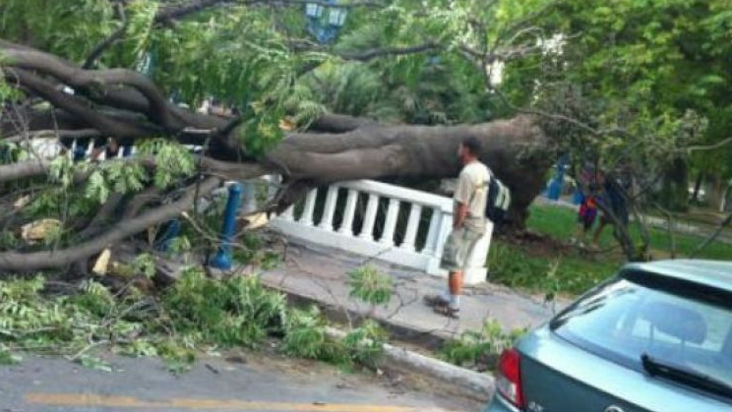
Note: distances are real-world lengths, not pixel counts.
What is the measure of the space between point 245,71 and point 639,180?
4469mm

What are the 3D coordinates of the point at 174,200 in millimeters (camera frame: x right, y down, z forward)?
(-1735, -53, 8617)

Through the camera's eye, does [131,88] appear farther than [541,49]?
No

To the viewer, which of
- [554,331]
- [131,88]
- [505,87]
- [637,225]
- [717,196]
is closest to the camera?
[554,331]

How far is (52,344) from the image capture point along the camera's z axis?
6.34 metres

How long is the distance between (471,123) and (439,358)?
6.94 m

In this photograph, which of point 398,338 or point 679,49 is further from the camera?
point 679,49

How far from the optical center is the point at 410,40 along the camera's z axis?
8.95 metres

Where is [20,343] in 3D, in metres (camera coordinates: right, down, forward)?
(-2.28, 0.91, 6.26)

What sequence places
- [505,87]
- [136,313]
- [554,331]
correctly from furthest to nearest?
1. [505,87]
2. [136,313]
3. [554,331]

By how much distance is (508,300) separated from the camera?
1043 cm

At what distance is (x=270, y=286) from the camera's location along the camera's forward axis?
871 centimetres

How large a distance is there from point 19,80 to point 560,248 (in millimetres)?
9923

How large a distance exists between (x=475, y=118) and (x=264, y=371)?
8.25m

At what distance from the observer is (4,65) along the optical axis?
7.23 meters

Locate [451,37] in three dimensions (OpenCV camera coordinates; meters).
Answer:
(0.76, -1.51, 8.57)

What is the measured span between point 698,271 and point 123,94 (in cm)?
611

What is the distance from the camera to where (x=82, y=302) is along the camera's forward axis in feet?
23.5

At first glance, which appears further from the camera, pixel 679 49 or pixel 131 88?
pixel 679 49

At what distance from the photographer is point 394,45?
921 cm

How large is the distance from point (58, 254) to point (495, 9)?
523 cm

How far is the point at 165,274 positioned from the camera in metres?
7.88

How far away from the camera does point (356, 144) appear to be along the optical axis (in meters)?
11.6
